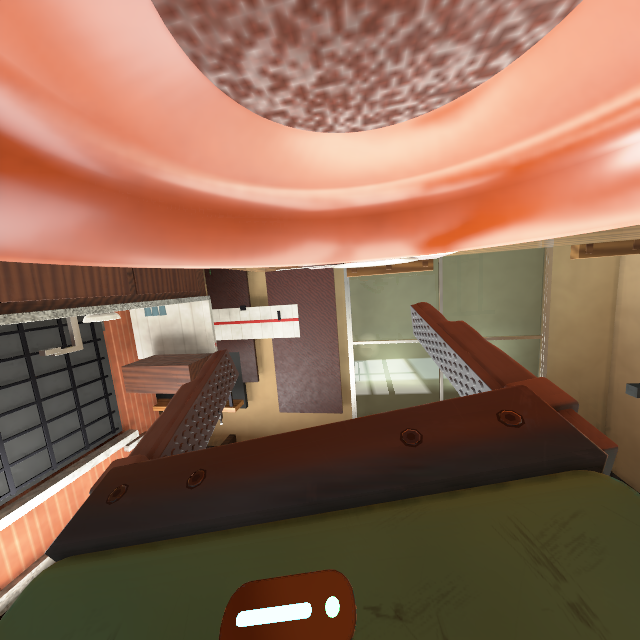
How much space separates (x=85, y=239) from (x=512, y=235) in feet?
0.607

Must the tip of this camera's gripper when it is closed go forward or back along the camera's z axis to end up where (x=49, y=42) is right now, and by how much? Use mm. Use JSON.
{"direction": "back", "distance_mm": 99}

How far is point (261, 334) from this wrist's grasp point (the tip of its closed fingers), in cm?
337.2

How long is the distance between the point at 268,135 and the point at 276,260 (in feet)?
0.224

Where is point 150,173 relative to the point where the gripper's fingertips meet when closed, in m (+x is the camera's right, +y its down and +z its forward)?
(-0.065, -0.070, -0.055)

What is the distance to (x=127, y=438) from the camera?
9.397ft

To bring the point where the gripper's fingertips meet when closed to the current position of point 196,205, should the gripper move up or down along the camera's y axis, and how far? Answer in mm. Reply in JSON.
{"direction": "up", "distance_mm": 67}

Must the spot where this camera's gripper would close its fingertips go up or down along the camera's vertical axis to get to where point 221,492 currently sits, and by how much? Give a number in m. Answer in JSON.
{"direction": "down", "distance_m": 0.024}

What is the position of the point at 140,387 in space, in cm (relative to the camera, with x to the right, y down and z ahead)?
(-189.9, 71.4, 265.3)

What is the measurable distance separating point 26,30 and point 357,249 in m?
0.141

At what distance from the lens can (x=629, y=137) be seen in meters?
0.085

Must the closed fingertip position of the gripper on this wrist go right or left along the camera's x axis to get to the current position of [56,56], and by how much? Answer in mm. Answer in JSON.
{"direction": "left", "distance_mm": 58}

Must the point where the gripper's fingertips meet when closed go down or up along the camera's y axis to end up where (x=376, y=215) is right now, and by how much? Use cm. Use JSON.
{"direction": "up", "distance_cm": 7.6}

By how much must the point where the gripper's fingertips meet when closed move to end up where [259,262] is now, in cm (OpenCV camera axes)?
(-3.7, -4.8, 0.1)

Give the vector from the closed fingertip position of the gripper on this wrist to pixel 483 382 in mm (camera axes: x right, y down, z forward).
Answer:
(53, 7, -72)

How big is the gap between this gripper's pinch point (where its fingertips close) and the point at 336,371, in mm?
3250

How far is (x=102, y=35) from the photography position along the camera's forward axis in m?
0.055

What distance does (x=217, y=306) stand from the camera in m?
3.478

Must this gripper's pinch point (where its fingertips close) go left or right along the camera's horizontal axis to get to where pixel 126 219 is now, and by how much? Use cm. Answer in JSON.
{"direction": "left", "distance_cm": 7.5}

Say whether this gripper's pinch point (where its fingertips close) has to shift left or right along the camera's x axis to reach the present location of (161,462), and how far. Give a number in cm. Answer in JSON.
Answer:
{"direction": "left", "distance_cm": 4.2}
